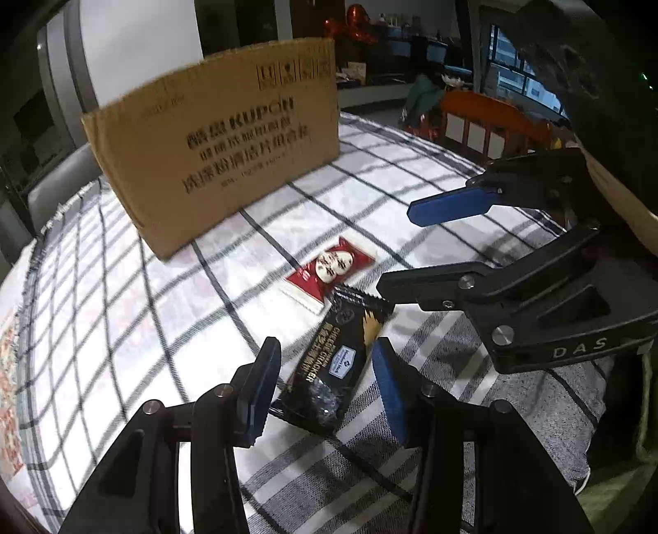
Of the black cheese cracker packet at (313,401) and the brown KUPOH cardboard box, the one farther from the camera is the brown KUPOH cardboard box.
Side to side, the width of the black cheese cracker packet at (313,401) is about three centimetres.
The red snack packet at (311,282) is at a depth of sixteen centimetres.
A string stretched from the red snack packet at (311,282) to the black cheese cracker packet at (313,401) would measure seven centimetres.
